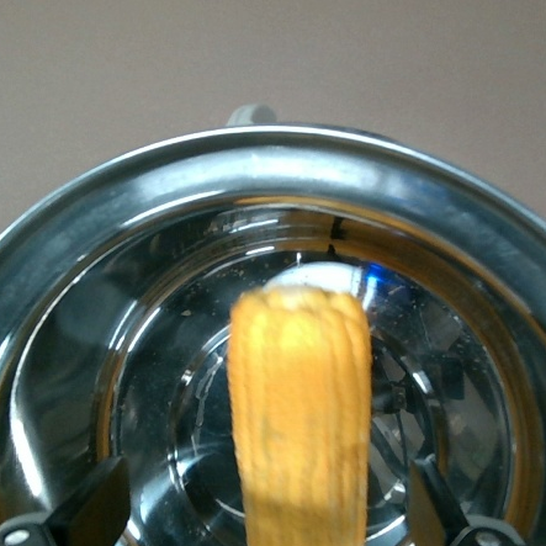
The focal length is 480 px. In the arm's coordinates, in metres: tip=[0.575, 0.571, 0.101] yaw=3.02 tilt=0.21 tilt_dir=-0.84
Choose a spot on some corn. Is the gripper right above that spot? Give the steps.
Corn: at (300, 339)
Spot straight below the gripper: (273, 471)
Error right in the picture: about 0.012 m
Error up in the picture: about 0.046 m
Picture right, in the arm's axes = (cos(yaw), sin(yaw)) = (cos(3.02), sin(3.02)) = (-0.993, 0.121)
Picture up, in the arm's axes = (-sin(yaw), cos(yaw)) = (-0.121, -0.993)
Move = error right * picture right + error up * picture up = 0.012 * (-0.993, 0.121) + 0.046 * (-0.121, -0.993) = (-0.017, -0.044) m
New position = tip + move = (0.575, 0.571) + (-0.017, -0.044) = (0.558, 0.527) m
Distance to move = sqrt((-0.017)^2 + (-0.044)^2) = 0.047 m
Lined up (within 0.02 m)? 0.047 >= 0.02, so no
